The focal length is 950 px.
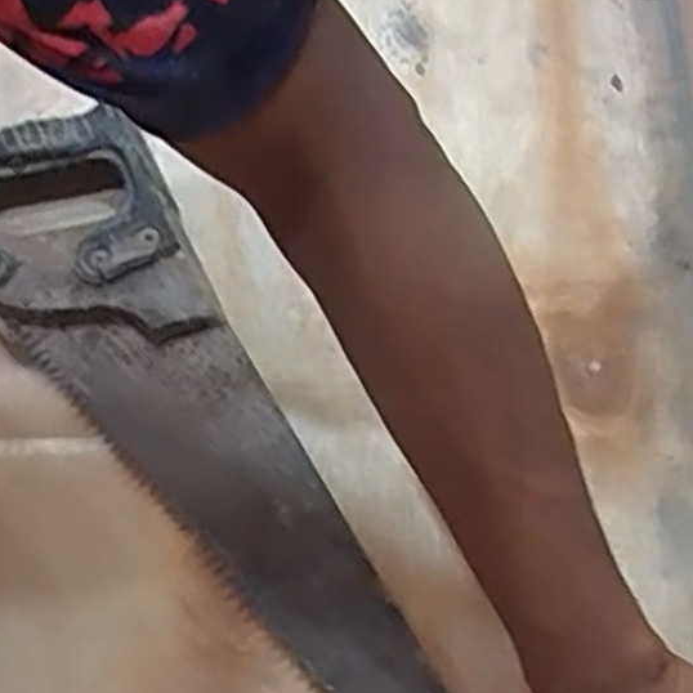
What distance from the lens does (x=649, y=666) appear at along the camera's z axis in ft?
1.169

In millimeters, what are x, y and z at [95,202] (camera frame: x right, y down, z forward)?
(-133, -76, 548)

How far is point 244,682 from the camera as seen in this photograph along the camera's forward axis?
17.73 inches

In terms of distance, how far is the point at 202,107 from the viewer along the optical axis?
31.5 cm

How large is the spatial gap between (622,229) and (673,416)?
10.8 cm

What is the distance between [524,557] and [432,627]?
4.33 inches

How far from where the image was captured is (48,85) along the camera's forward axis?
59.9 centimetres

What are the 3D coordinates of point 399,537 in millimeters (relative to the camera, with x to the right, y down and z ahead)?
(27, 95, 465)

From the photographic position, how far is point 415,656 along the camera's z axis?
0.436 meters

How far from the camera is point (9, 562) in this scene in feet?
1.615

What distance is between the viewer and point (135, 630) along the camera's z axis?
1.539ft

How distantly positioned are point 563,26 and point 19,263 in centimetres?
32.6

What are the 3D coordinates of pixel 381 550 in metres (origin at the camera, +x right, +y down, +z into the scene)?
(0.018, 0.100, 0.463)

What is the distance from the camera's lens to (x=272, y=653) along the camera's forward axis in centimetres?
45.1

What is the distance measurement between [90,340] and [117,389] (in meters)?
0.029

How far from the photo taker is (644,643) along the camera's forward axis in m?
0.359

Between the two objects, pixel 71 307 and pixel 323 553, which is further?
pixel 71 307

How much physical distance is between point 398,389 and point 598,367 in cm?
16.9

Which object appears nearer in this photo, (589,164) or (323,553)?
(323,553)

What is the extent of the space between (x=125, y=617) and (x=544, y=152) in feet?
1.072
